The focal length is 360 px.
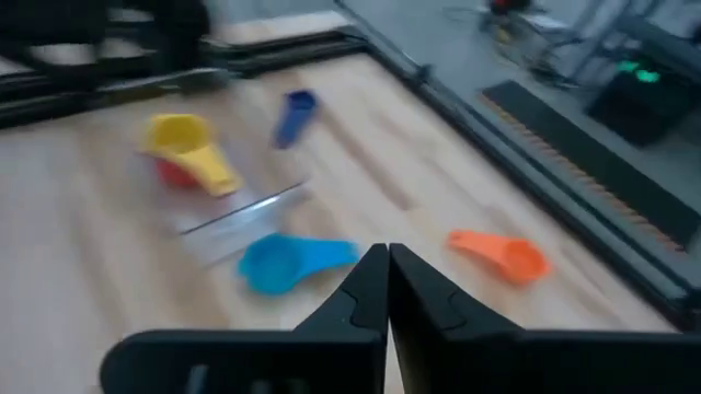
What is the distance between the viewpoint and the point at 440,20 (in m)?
3.130

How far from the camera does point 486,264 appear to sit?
49.9 centimetres

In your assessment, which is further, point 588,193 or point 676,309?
point 588,193

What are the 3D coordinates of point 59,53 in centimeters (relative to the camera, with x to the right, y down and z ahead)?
(-48.4, -23.9, 57.4)

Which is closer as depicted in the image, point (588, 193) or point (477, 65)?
point (588, 193)

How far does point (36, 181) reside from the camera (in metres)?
0.439

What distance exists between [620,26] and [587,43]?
36.0cm

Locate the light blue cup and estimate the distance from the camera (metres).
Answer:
(287,263), 0.412 metres

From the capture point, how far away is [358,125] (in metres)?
0.632

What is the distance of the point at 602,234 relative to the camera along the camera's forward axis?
1.846 ft

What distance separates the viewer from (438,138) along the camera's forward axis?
655mm

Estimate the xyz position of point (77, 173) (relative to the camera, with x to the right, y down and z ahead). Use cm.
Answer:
(-36.2, -3.4, 45.6)

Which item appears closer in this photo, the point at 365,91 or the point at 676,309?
the point at 676,309

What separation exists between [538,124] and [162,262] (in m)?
2.528

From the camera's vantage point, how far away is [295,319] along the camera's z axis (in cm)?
39.6

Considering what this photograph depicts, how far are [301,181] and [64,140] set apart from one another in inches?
12.99

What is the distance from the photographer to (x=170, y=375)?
0.114 ft

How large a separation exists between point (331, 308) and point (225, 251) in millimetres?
397
